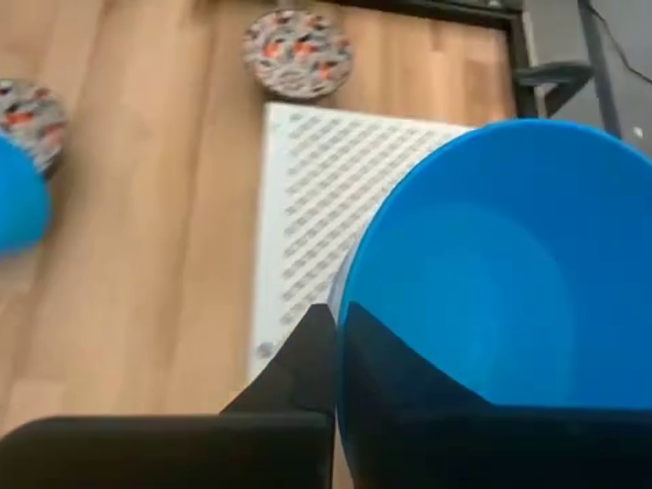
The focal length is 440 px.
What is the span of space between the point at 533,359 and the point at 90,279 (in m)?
0.388

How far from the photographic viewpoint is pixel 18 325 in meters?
0.378

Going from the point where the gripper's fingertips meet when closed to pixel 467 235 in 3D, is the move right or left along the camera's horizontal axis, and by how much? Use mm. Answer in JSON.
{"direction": "right", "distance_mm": 45}

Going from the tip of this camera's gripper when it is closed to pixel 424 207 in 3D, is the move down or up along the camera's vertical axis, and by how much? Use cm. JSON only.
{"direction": "up", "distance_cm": 3.1}

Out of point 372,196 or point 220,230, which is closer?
point 372,196

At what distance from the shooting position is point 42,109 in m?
0.413

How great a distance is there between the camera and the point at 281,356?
0.075 meters

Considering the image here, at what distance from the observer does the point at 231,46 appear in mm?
526

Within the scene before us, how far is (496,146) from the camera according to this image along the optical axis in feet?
0.420

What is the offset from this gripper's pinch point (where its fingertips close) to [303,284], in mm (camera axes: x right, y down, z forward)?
(-18, 9, 199)

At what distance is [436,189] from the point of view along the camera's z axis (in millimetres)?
137

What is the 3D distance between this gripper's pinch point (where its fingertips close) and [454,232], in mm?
59

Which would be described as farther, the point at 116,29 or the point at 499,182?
the point at 116,29

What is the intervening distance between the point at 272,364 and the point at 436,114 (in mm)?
536

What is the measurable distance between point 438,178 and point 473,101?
1.623 ft

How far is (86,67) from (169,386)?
0.365 meters

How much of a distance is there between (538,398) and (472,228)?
0.205ft

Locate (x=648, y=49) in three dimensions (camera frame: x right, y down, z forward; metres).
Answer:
(1.426, -0.865, 2.064)

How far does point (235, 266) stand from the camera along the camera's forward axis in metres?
0.440

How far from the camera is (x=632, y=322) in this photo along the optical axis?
0.488 feet

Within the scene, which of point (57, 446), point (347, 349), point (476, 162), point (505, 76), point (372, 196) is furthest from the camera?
point (505, 76)

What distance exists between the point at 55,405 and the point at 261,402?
0.401 meters

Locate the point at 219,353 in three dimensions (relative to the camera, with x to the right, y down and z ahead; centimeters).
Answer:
(-10.2, 10.4, 41.0)

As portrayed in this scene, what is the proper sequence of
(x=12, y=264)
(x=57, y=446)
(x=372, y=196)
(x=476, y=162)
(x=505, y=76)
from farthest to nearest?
(x=505, y=76)
(x=12, y=264)
(x=372, y=196)
(x=476, y=162)
(x=57, y=446)

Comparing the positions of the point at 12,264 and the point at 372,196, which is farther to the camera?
the point at 12,264

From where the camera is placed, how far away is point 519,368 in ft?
0.511

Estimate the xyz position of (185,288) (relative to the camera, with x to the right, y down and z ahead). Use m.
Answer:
(-0.138, 0.043, 0.422)
